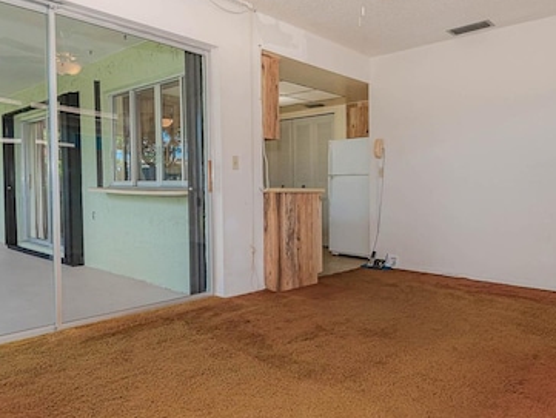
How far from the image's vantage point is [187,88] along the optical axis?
3.91 metres

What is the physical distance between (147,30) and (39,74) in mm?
882

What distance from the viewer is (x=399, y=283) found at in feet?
14.8

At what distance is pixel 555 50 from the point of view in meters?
4.11

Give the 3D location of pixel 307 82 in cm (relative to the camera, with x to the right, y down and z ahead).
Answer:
(38, -166, 545)

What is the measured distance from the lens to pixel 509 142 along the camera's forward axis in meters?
4.43

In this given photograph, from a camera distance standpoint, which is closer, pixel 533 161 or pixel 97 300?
pixel 97 300

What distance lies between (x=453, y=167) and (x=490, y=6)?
170cm

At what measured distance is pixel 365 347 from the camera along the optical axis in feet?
8.76

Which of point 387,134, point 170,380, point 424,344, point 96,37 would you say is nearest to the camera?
point 170,380

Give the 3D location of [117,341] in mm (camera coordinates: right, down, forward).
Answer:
(-1069, 883, 2797)

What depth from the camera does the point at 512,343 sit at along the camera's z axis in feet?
9.04

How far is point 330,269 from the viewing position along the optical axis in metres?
5.40

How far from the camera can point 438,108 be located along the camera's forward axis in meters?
4.95

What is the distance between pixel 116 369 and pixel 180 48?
2725mm

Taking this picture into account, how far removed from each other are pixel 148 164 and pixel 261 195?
3.81 feet

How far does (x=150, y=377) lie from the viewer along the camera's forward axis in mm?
2276

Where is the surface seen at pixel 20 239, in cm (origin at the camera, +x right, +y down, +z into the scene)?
(-202, 24, 329)

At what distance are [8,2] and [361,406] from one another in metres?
3.25

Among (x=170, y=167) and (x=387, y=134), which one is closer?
(x=170, y=167)

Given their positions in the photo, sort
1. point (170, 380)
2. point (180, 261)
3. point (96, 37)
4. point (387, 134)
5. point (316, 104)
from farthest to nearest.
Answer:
point (316, 104) > point (387, 134) > point (180, 261) > point (96, 37) > point (170, 380)

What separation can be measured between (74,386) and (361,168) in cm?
459

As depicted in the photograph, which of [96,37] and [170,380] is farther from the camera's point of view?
[96,37]
